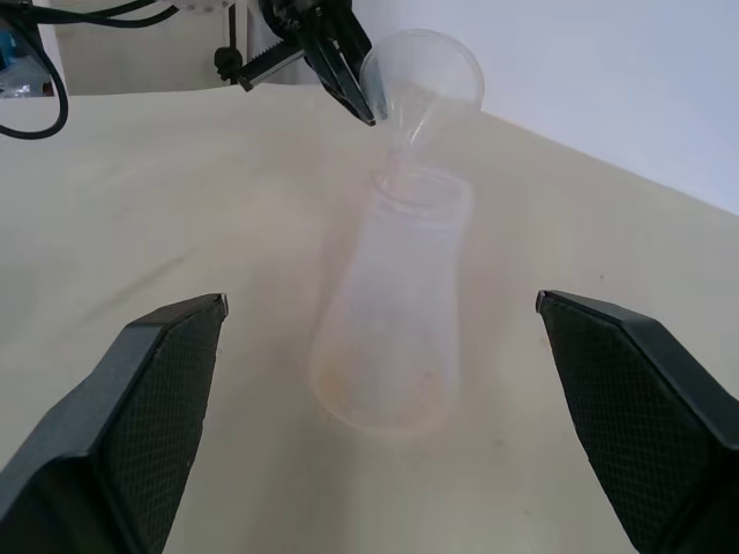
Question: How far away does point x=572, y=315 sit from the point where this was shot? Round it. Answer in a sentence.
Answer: Along the camera's viewing axis, point x=572, y=315 is 3 inches out.

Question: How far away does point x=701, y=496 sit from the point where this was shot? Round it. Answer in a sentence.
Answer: Along the camera's viewing axis, point x=701, y=496 is 2 inches out.

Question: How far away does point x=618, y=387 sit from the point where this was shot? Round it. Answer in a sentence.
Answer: Along the camera's viewing axis, point x=618, y=387 is 3 inches out.

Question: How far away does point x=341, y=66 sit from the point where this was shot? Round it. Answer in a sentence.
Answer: Along the camera's viewing axis, point x=341, y=66 is 12 inches out.

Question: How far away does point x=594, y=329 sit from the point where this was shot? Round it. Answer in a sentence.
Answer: Along the camera's viewing axis, point x=594, y=329 is 3 inches out.

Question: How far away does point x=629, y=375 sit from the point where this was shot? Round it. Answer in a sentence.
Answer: Along the camera's viewing axis, point x=629, y=375 is 3 inches out.

